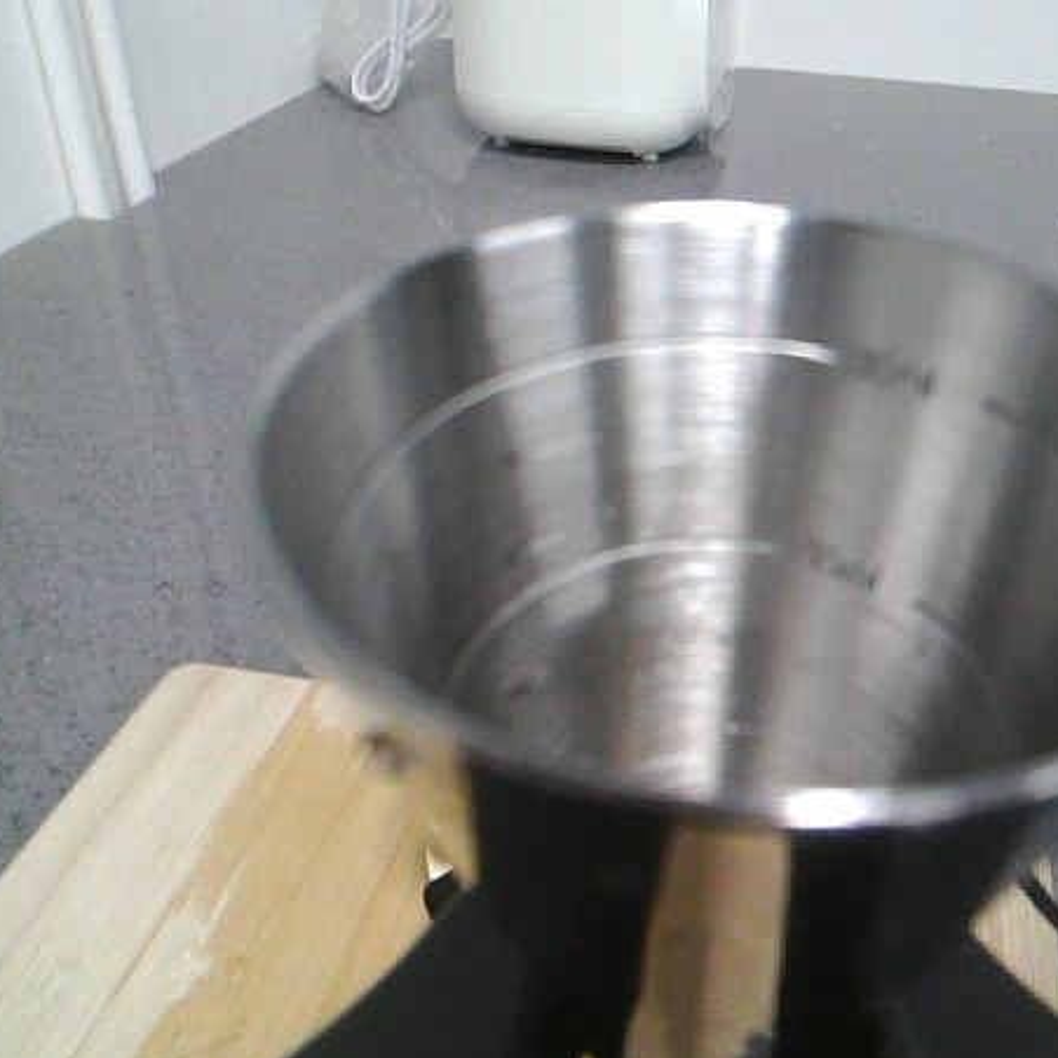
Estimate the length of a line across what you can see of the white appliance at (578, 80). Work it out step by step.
True span ≈ 21.7 cm
Edges: (456, 80), (728, 80)
Apparent span = 728 - 456 = 272 px
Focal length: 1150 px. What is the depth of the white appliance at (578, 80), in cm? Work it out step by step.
Depth = focal length * true span / apparent span = 1150 * 21.7 / 272 = 91.7 cm
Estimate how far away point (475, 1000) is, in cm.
6.6
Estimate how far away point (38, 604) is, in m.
0.430
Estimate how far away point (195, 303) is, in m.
0.654
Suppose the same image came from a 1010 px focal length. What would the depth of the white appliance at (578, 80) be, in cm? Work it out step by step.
Depth = focal length * true span / apparent span = 1010 * 21.7 / 272 = 80.6 cm
